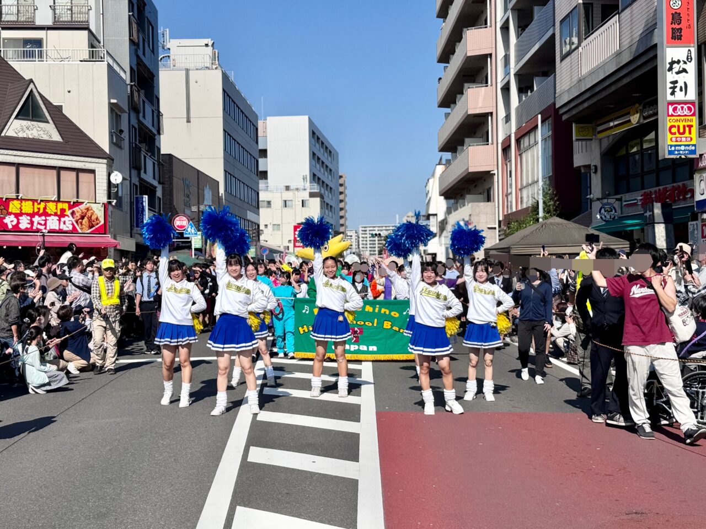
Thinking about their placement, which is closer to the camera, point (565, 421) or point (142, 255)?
point (565, 421)

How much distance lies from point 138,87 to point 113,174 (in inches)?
430

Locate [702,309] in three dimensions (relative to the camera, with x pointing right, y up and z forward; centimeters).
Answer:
(396, -51, 794)

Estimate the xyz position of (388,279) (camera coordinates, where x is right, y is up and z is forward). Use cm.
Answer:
(82, -35, 1625)

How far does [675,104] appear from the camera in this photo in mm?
16391

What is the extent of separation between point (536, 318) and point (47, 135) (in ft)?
80.0

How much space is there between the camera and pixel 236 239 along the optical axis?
1068 cm

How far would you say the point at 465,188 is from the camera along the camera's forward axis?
153 feet

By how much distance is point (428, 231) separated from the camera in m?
11.2

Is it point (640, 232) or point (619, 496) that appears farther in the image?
point (640, 232)

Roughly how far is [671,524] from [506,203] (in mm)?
31678

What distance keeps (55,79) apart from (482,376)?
28.0 metres

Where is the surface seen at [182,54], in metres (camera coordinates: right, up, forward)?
(-16.44, 20.26, 67.50)

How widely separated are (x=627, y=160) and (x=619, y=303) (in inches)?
630

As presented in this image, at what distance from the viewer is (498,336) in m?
9.37

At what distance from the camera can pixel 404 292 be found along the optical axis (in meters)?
15.0

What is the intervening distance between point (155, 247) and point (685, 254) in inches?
364

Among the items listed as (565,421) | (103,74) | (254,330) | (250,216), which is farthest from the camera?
(250,216)

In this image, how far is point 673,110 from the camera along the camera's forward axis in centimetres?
1642

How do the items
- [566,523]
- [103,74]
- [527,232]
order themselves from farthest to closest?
[103,74]
[527,232]
[566,523]

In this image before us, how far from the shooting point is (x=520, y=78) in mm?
33781

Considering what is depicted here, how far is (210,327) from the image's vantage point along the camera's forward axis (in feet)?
68.5

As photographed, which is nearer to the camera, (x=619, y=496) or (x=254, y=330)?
(x=619, y=496)
